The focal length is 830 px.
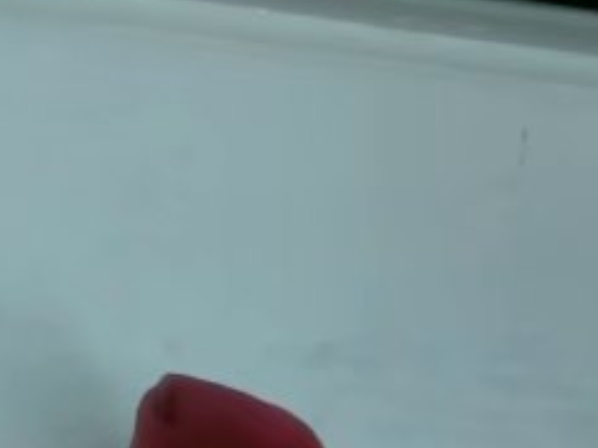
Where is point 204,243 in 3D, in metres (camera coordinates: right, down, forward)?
(-0.060, 0.012, 0.514)

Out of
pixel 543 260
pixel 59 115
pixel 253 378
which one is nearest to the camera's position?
pixel 59 115

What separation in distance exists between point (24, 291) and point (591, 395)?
392 millimetres

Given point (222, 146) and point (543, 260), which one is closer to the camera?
point (222, 146)

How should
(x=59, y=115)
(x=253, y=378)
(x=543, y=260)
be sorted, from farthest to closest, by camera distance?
(x=253, y=378)
(x=543, y=260)
(x=59, y=115)

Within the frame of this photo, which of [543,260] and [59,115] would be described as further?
[543,260]

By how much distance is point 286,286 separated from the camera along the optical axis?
53.2cm

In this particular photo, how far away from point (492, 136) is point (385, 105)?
63 millimetres

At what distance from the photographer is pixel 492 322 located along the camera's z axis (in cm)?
55.0

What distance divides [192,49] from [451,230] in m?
0.188

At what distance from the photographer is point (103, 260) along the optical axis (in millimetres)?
519

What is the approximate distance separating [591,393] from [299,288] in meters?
0.220

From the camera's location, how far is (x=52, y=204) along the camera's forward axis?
496 mm

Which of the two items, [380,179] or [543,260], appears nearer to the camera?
[380,179]

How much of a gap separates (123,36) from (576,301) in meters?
0.321

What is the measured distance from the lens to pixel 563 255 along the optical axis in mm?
524

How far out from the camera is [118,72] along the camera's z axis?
1.495 ft

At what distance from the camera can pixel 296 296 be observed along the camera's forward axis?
537mm

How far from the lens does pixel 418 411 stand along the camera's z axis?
59.0cm

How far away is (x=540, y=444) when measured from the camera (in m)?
0.611

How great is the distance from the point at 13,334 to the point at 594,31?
0.404 m

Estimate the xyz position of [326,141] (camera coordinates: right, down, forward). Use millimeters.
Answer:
(14, -46, 480)

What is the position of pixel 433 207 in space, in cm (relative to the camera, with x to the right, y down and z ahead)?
(7.7, -0.9, 50.4)
